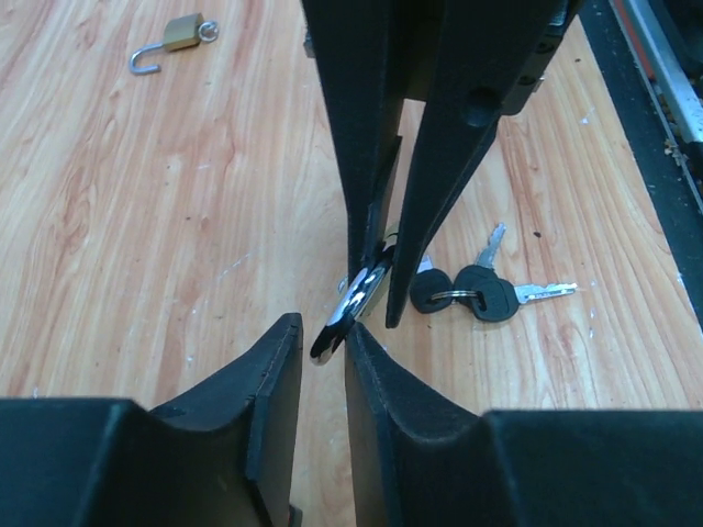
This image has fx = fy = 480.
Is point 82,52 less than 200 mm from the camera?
No.
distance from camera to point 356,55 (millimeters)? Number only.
104
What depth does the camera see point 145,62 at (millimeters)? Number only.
411
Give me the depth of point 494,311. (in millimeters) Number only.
237
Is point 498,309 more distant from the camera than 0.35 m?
No.
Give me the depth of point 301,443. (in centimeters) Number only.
22.8
